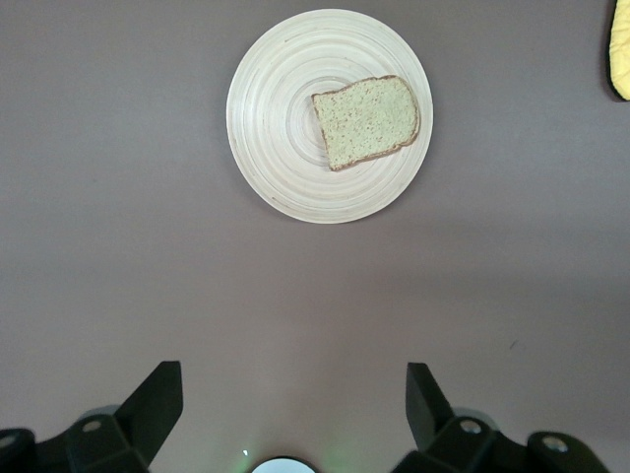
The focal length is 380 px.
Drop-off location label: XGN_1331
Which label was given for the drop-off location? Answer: The drop-off location label is XGN_1331.
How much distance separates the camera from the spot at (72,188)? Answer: Its depth is about 629 mm.
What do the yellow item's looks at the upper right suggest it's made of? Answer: Possibly fabric
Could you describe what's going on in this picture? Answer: A slice of bread rests on a round, pale plate with a swirling ring pattern, seen from above. Two dark gripper fingers reach in from the bottom corners, with a pale rounded object between them at the edge. Part of something yellow shows at the upper right.
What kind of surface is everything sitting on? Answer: Everything is on a plain, smooth grey surface.
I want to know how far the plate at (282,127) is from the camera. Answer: I'd say 592 mm.
